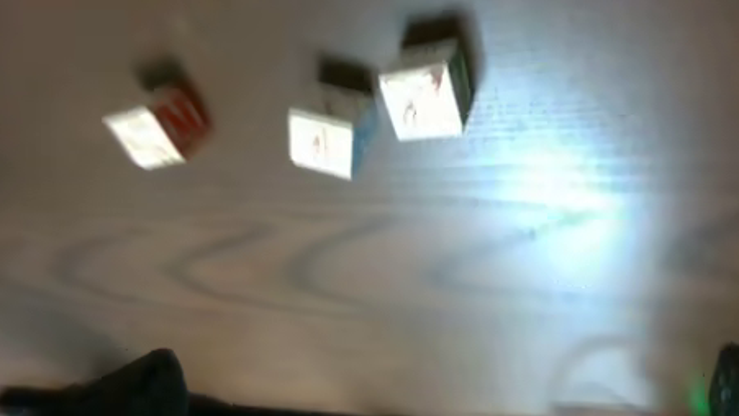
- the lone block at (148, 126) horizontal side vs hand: left
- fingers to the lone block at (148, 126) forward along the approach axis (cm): 18.0
